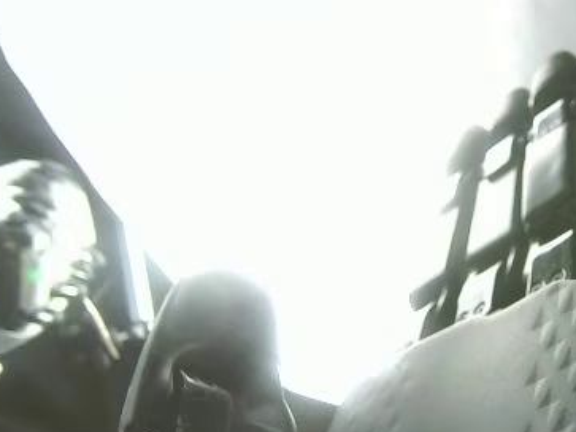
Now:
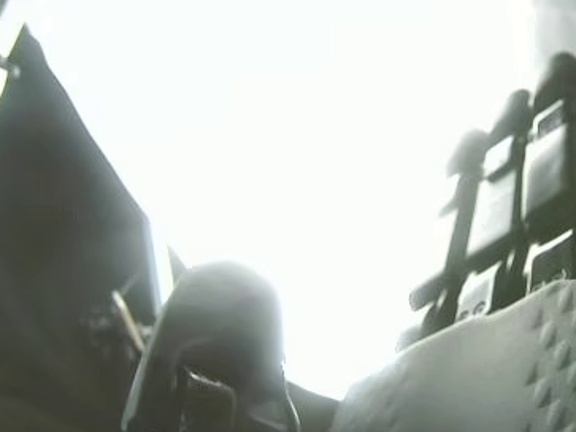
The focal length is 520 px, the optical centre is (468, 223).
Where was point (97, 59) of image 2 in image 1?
[57, 55]
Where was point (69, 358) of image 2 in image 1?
[45, 365]
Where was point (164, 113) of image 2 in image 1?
[129, 109]
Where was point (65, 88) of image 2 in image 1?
[27, 86]
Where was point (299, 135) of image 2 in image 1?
[269, 128]
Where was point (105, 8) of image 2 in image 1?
[62, 1]
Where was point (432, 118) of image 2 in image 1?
[405, 106]
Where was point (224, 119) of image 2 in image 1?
[191, 114]
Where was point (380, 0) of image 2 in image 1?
out of view
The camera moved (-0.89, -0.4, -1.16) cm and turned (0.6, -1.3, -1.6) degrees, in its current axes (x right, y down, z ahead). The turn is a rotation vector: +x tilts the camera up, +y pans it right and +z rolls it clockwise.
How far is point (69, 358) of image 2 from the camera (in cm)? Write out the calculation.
Match in image 1: (45, 365)
Lens distortion: small
Without the rotation = (45, 365) rotated by (-0.6, 1.3, 1.6) degrees = (59, 357)
Shift in x = 59 − 69 = -10 px
Pixels from centre = 59 − 468 = -409 px
Depth = (focal length × move right − pixels from centre × move ahead) / shift = (520 × (-0.89) − (-409) × (-1.16)) / (-10) = (-462.8 − 474.44) / (-10) = -937.24 / (-10) = 93.7 cm
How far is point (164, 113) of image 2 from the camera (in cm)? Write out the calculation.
Match in image 1: (129, 109)
Lens distortion: small
Without the rotation = (129, 109) rotated by (-0.6, 1.3, 1.6) degrees = (149, 107)
Shift in x = 149 − 164 = -15 px
Pixels from centre = 149 − 468 = -319 px
Depth = (focal length × move right − pixels from centre × move ahead) / shift = (520 × (-0.89) − (-319) × (-1.16)) / (-15) = (-462.8 − 370.04) / (-15) = -832.84 / (-15) = 55.5 cm
